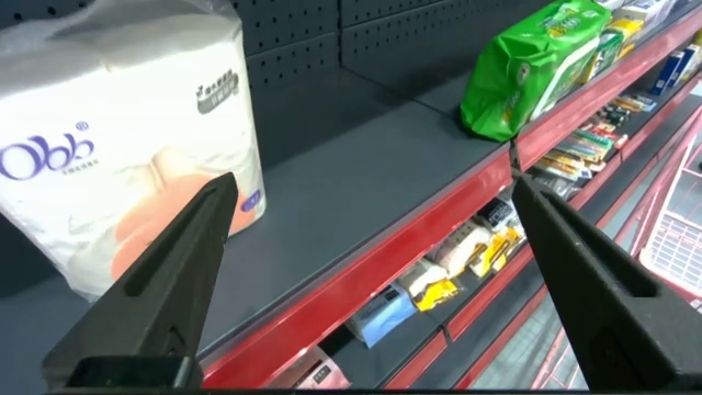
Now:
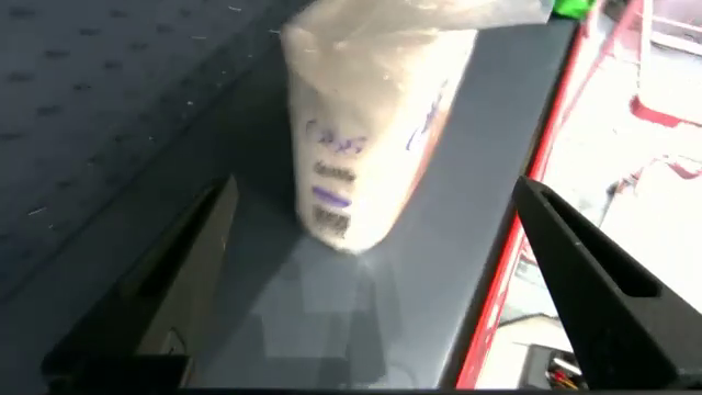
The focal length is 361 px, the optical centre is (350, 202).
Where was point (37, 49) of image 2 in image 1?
out of view
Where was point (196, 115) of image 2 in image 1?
hidden
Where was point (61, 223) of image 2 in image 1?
out of view
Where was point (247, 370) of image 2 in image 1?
out of view
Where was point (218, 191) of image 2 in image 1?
on the gripper
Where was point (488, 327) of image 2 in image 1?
out of view
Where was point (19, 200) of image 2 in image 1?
out of view
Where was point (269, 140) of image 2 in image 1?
hidden
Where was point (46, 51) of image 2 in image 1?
out of view
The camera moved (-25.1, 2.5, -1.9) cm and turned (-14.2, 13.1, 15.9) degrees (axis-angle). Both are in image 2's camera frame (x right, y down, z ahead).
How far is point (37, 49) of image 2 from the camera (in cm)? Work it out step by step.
Same point in image 1: out of view, so can't triangulate
Depth by eye ≈ 22.7 cm
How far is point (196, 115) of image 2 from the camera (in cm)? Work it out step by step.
Same point in image 1: hidden, so can't triangulate
Depth by eye ≈ 34.8 cm
